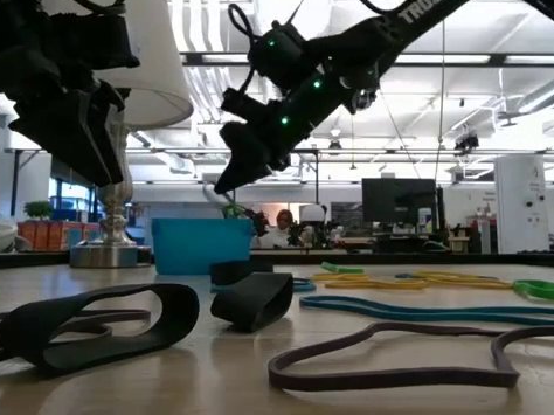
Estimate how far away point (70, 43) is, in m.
0.306
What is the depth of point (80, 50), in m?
0.309
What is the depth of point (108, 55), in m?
0.326
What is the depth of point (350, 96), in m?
0.461
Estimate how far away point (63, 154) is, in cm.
31.0
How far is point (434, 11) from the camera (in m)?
0.448
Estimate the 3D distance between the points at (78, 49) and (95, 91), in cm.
8.2
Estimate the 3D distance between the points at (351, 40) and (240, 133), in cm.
17.1
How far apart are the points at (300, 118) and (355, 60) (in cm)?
9.4
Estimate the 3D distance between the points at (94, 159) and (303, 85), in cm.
26.2
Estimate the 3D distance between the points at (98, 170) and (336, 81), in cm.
29.2
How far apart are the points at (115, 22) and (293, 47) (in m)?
0.235
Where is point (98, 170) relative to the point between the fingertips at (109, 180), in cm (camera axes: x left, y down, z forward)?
-0.2, -0.7, -2.3
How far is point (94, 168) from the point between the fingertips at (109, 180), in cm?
2.6
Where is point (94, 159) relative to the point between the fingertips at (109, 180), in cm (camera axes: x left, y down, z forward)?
0.1, -1.6, -2.7
